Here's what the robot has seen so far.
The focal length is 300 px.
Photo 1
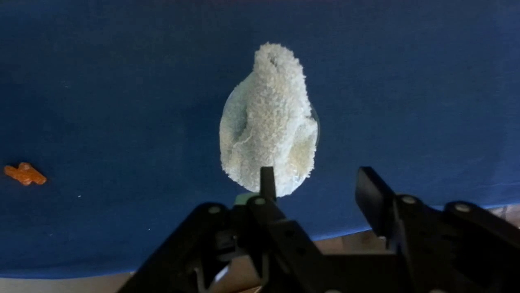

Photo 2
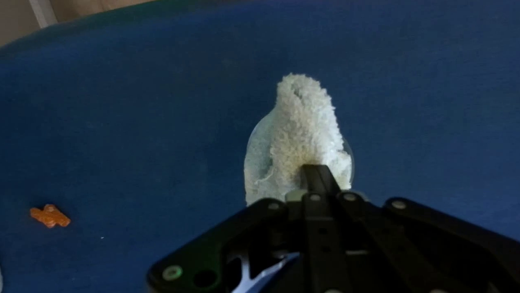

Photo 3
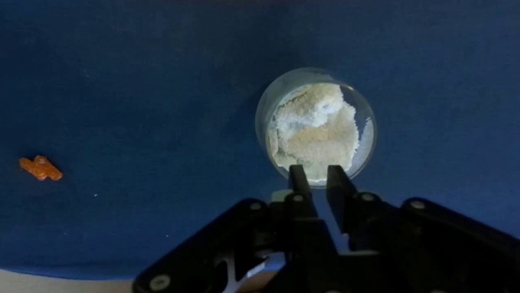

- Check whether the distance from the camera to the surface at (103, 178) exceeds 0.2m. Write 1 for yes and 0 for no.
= 1
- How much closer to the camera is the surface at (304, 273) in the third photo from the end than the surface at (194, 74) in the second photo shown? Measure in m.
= 0.235
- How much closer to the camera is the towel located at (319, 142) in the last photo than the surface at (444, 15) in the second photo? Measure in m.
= 0.107
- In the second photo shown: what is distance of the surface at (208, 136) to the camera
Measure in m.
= 0.324
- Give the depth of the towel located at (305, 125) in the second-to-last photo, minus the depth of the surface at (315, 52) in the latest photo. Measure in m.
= -0.104
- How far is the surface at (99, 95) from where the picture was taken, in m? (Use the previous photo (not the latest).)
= 0.315
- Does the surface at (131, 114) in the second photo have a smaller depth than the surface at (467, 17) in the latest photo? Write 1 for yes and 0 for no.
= 0
